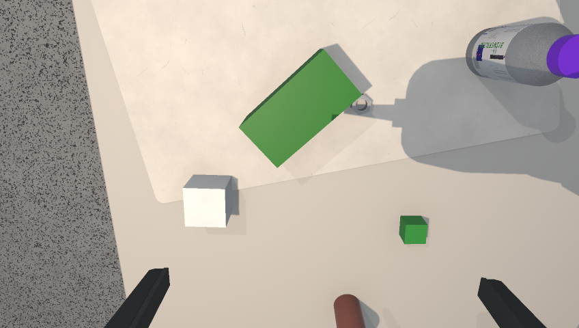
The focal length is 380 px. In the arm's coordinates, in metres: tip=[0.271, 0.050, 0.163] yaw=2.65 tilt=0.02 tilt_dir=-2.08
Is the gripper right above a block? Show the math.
Block: pixel (300, 108)
Going straight down, the gripper lands at: (305, 121)
Gap right in the picture: about -0.006 m
Gap up in the picture: about 0.013 m
Picture right, in the arm's axes = (cos(yaw), sin(yaw)) = (cos(2.65), sin(2.65)) = (-0.882, 0.472)
Picture up, in the arm's axes = (-sin(yaw), cos(yaw)) = (-0.472, -0.882)
Move = gap right * picture right + gap up * picture up = -0.006 * (-0.882, 0.472) + 0.013 * (-0.472, -0.882) = (-0.001, -0.014) m
New position = tip + move = (0.271, 0.050) + (-0.001, -0.014) = (0.270, 0.036) m
Length of the move = sqrt((-0.001)^2 + (-0.014)^2) = 0.014 m
Lined up (within 0.02 m)? 0.014 < 0.02, so yes
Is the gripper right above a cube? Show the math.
Cube: pixel (207, 201)
Going straight down, the gripper lands at: (305, 121)
Gap right in the picture: about -0.098 m
Gap up in the picture: about -0.090 m
Picture right, in the arm's axes = (cos(yaw), sin(yaw)) = (cos(2.65), sin(2.65)) = (-0.882, 0.472)
Picture up, in the arm's axes = (-sin(yaw), cos(yaw)) = (-0.472, -0.882)
Move = gap right * picture right + gap up * picture up = -0.098 * (-0.882, 0.472) + (-0.090) * (-0.472, -0.882) = (0.129, 0.033) m
New position = tip + move = (0.271, 0.050) + (0.129, 0.033) = (0.400, 0.083) m
Length of the move = sqrt(0.129^2 + 0.033^2) = 0.133 m
Lined up (within 0.02 m)? 0.133 >= 0.02, so no
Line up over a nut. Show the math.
Nut: pixel (366, 107)
Going straight down, the gripper lands at: (305, 121)
Gap right in the picture: about 0.065 m
Gap up in the picture: about 0.006 m
Picture right, in the arm's axes = (cos(yaw), sin(yaw)) = (cos(2.65), sin(2.65)) = (-0.882, 0.472)
Picture up, in the arm's axes = (-sin(yaw), cos(yaw)) = (-0.472, -0.882)
Move = gap right * picture right + gap up * picture up = 0.065 * (-0.882, 0.472) + 0.006 * (-0.472, -0.882) = (-0.060, 0.025) m
New position = tip + move = (0.271, 0.050) + (-0.060, 0.025) = (0.211, 0.075) m
Length of the move = sqrt((-0.060)^2 + 0.025^2) = 0.065 m
Lined up to begin with (within 0.02 m)? 0.065 >= 0.02, so no
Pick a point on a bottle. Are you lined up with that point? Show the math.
Bottle: pixel (525, 53)
Going straight down, the gripper lands at: (305, 121)
Gap right in the picture: about 0.167 m
Gap up in the picture: about 0.066 m
Picture right, in the arm's axes = (cos(yaw), sin(yaw)) = (cos(2.65), sin(2.65)) = (-0.882, 0.472)
Picture up, in the arm's axes = (-sin(yaw), cos(yaw)) = (-0.472, -0.882)
Move = gap right * picture right + gap up * picture up = 0.167 * (-0.882, 0.472) + 0.066 * (-0.472, -0.882) = (-0.178, 0.021) m
New position = tip + move = (0.271, 0.050) + (-0.178, 0.021) = (0.093, 0.071) m
Length of the move = sqrt((-0.178)^2 + 0.021^2) = 0.179 m
Lined up (within 0.02 m)? 0.179 >= 0.02, so no
